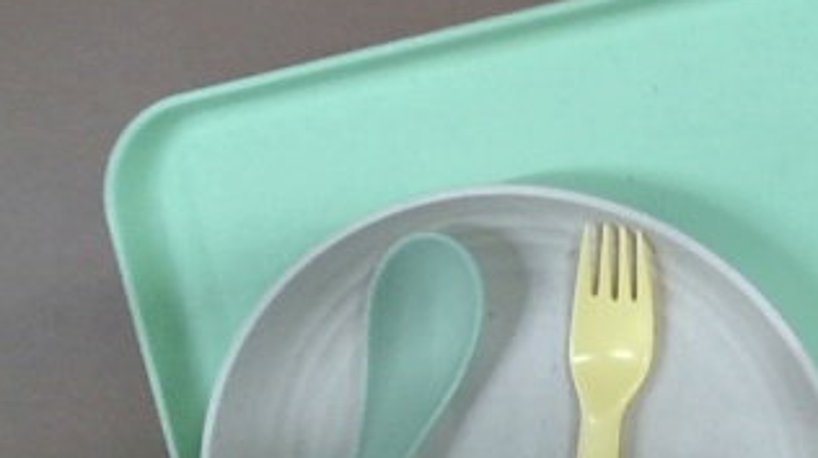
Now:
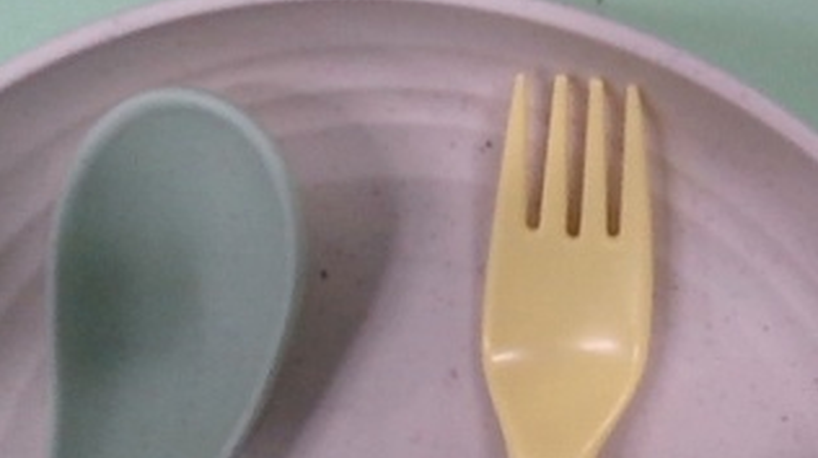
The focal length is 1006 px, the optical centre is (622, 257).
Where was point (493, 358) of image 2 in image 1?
[574, 359]
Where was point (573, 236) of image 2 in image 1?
[614, 300]
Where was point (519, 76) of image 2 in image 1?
[586, 224]
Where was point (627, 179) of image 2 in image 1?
[638, 275]
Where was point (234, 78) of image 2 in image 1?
[452, 223]
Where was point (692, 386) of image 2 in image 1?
[676, 377]
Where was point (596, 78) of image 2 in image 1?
[623, 227]
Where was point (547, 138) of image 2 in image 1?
[600, 254]
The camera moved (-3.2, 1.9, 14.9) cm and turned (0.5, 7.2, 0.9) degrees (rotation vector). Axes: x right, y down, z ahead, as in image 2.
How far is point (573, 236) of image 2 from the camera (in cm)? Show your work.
Match in image 1: (614, 300)
Lens distortion: small
Without the rotation = (614, 300) rotated by (-0.5, -7.2, -0.9) degrees = (488, 310)
Disparity in x = 488 - 573 = -85 px
Pixels from centre = 488 - 622 = -134 px
Depth = (focal length · move right - pixels from centre · move ahead) / disparity = (1006 · (-3.2) - (-134) · 14.9) / (-85) = (-3219.2 - (-1996.6)) / (-85) = -1222.6 / (-85) = 14.4 cm
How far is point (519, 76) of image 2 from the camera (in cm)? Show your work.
Match in image 1: (586, 224)
Lens distortion: small
Without the rotation = (586, 224) rotated by (-0.5, -7.2, -0.9) degrees = (458, 234)
Disparity in y = 234 - 76 = 158 px
Pixels from centre = 234 - 257 = -23 px
Depth = (focal length · move down - pixels from centre · move ahead) / disparity = (1006 · 1.9 - (-23) · 14.9) / 158 = (1911.4 - (-342.7)) / 158 = 2254.1 / 158 = 14.3 cm
